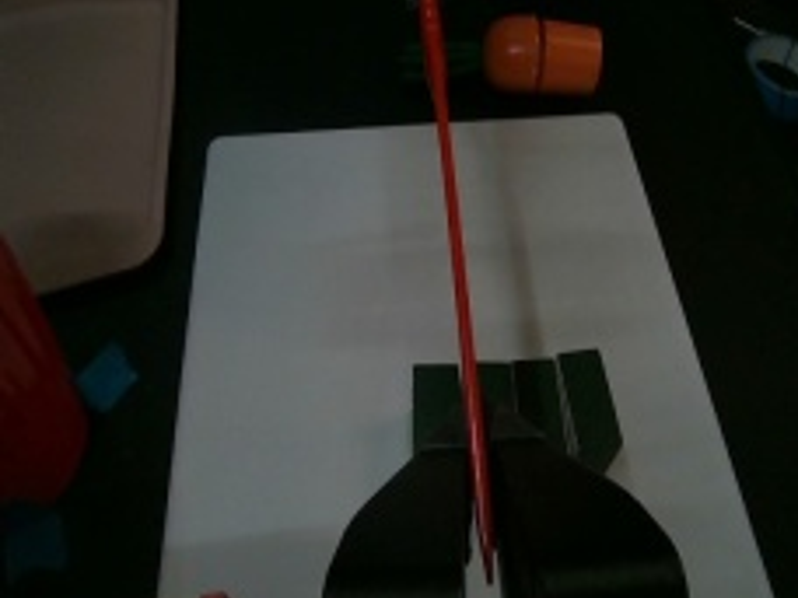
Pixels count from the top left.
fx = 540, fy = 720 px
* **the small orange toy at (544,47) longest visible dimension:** 7 cm
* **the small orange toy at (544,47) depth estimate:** 34 cm
